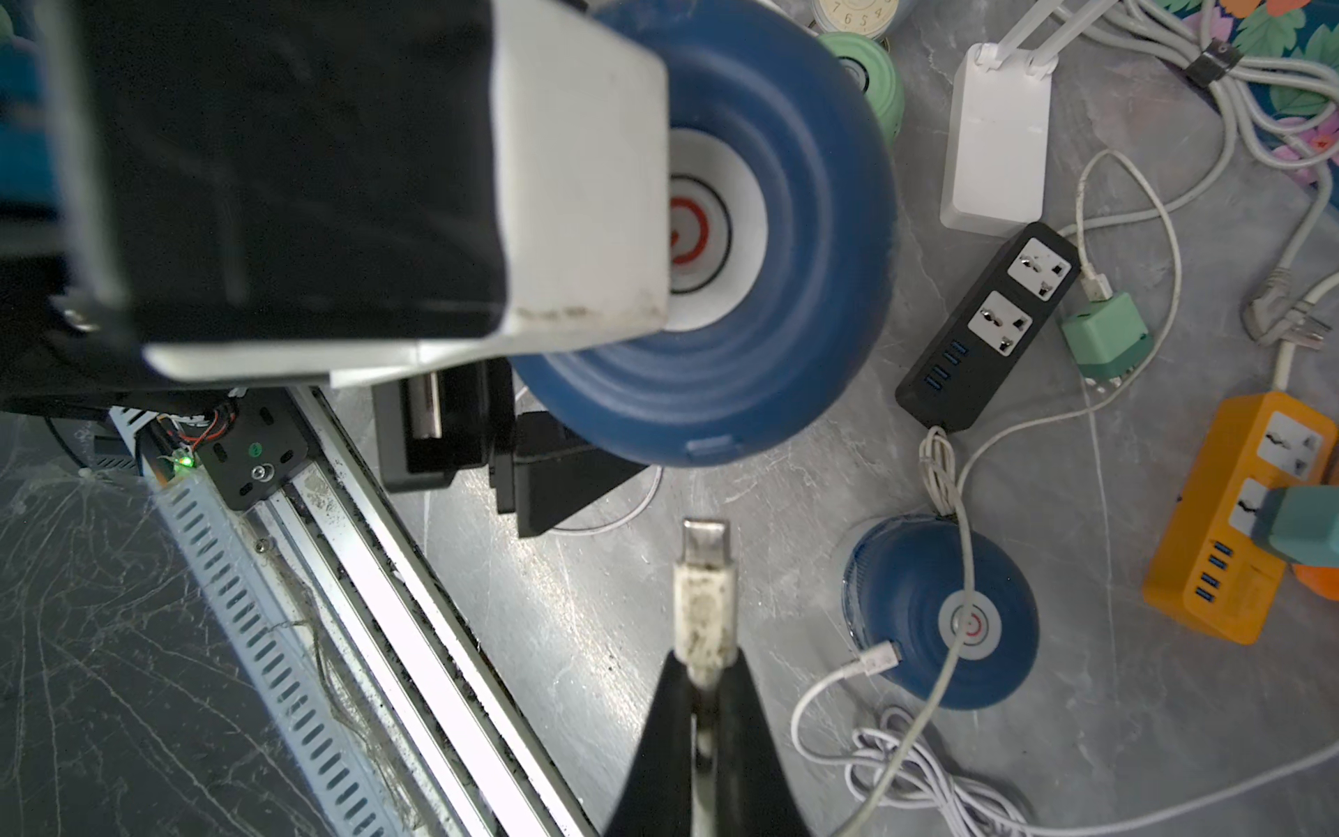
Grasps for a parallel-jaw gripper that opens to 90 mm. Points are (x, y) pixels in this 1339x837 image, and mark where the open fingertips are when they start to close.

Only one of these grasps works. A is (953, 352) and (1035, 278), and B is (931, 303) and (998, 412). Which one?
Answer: B

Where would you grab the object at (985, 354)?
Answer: [[940, 300], [1012, 384]]

